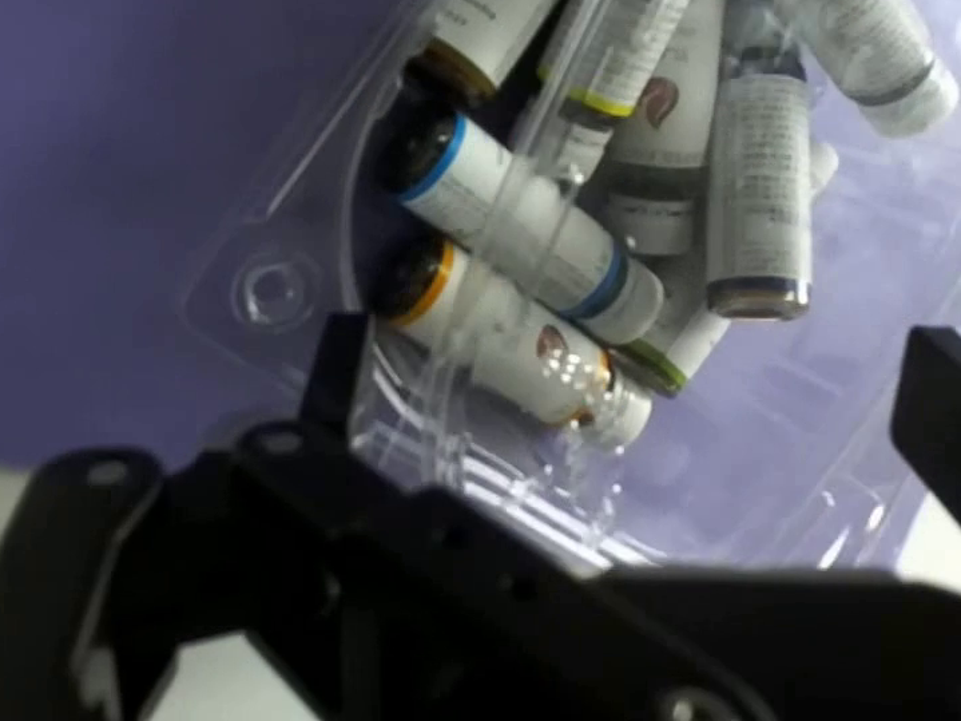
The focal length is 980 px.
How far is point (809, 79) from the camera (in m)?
0.241
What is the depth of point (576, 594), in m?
0.085
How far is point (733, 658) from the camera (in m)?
0.086
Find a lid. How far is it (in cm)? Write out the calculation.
Pixel: (913, 114)
Endpoints: (875, 130), (955, 81)
Apparent size = sqrt((955 - 875)^2 + (130 - 81)^2) = 94 px
Physical size ≈ 2.3 cm
Distance = focal length * physical size / apparent size = 980 * 2.3 / 94 = 24.0 cm
